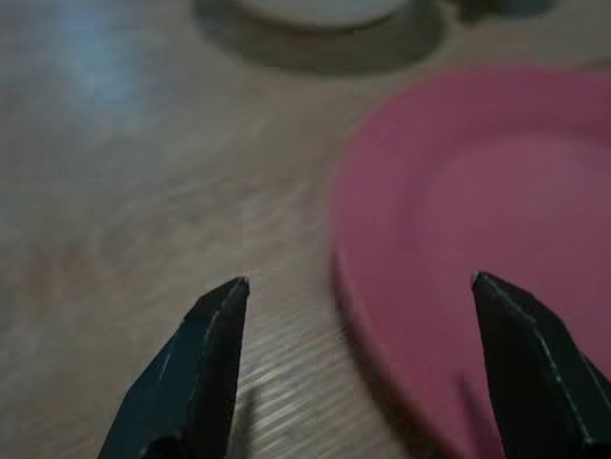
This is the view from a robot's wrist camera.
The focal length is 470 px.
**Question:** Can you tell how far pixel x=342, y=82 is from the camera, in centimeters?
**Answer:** It's roughly 25.0 centimeters from the lens.

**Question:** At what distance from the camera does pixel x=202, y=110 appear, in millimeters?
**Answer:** 229 millimeters.

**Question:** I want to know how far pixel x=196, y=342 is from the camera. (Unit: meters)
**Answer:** 0.080 meters from the camera.

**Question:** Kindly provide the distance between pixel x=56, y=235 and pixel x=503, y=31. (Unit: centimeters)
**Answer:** Around 27.8 centimeters, point to point.

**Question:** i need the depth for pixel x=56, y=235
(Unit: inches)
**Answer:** Roughly 7.0 inches from the viewpoint.

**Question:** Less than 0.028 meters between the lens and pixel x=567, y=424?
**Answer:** no

